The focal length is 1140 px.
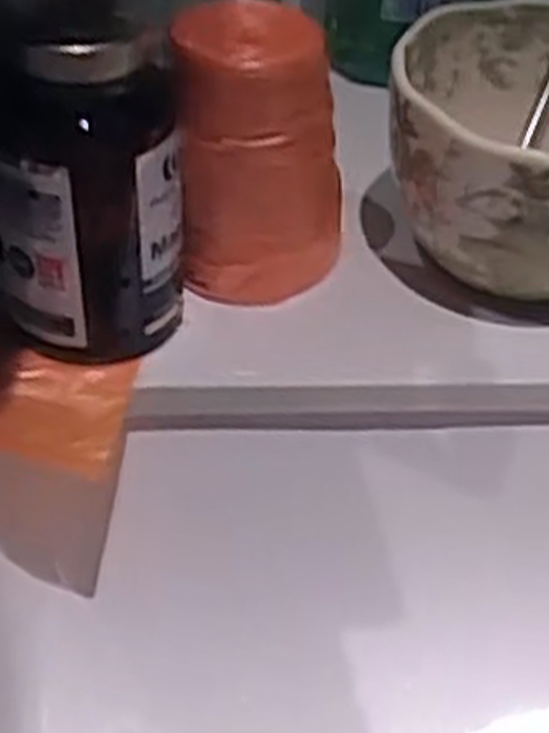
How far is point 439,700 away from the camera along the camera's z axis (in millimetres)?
432

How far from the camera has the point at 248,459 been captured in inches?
16.68

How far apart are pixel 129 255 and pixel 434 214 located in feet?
0.36

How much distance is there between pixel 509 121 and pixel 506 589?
0.19m

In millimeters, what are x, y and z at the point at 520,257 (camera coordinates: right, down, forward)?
(86, -38, 401)

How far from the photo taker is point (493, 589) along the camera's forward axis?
0.44m

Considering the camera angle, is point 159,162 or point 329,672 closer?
point 159,162

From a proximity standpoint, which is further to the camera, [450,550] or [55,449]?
[450,550]

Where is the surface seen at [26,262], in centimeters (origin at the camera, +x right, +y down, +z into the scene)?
(-8.0, -3.3, 38.0)

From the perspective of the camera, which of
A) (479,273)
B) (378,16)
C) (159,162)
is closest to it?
(159,162)

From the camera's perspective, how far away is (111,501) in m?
0.42

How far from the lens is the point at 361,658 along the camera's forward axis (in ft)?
1.43

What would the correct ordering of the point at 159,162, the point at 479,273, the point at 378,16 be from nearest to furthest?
the point at 159,162 < the point at 479,273 < the point at 378,16

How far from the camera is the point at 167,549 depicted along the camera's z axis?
1.407 ft

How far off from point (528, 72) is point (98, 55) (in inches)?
7.76

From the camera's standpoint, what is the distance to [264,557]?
43.3cm

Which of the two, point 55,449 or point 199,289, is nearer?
point 55,449

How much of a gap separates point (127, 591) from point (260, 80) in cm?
19.0

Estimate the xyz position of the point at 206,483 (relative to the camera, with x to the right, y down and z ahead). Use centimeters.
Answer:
(-2.5, 4.4, 42.6)

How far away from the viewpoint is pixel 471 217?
39.7cm

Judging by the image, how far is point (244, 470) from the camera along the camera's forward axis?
425 mm

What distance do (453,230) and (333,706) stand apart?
0.19 meters

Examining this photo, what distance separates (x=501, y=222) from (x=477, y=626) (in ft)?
0.52
